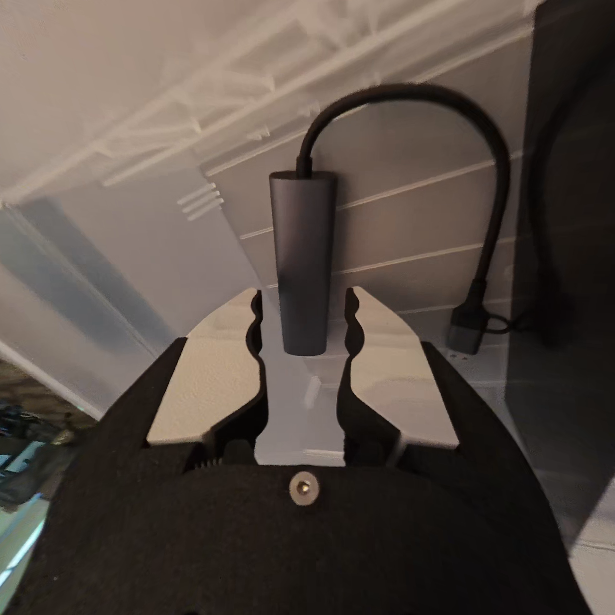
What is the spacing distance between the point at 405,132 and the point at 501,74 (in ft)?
0.10

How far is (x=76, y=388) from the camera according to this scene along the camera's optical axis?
81mm

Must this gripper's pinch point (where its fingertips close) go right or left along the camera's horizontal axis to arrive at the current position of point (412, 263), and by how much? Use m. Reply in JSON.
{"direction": "right", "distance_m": 0.055}

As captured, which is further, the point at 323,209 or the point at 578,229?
the point at 323,209

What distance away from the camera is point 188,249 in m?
0.16

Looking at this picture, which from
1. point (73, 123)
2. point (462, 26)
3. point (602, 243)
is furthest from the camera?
point (73, 123)

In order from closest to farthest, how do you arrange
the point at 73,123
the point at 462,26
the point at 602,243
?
the point at 602,243 → the point at 462,26 → the point at 73,123

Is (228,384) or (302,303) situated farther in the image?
(302,303)

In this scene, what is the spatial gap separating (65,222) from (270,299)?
14.7 centimetres

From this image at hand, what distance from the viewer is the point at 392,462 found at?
65mm

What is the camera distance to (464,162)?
0.10m

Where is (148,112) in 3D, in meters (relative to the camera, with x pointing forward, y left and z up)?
(0.118, 0.073, 0.089)

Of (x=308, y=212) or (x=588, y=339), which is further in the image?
(x=308, y=212)

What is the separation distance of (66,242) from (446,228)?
0.811 feet

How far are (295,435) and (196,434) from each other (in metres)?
0.14

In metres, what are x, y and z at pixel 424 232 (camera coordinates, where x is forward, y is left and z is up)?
(0.121, -0.055, 0.035)

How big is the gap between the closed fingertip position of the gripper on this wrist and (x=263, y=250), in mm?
35

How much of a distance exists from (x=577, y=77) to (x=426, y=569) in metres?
0.11

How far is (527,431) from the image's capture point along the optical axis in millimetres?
135

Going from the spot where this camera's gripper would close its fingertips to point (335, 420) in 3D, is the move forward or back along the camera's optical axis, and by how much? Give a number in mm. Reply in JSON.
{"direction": "forward", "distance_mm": 54}

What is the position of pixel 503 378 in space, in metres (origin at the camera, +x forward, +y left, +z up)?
(0.163, -0.124, -0.045)

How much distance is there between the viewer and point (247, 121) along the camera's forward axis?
0.11m

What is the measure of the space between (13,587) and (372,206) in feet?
18.14

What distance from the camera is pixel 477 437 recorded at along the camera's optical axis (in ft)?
0.21

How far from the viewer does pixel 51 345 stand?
30.3 centimetres

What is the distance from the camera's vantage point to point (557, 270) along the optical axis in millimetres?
83

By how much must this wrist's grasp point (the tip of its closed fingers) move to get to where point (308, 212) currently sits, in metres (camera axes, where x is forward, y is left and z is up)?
(-0.032, -0.001, 0.033)
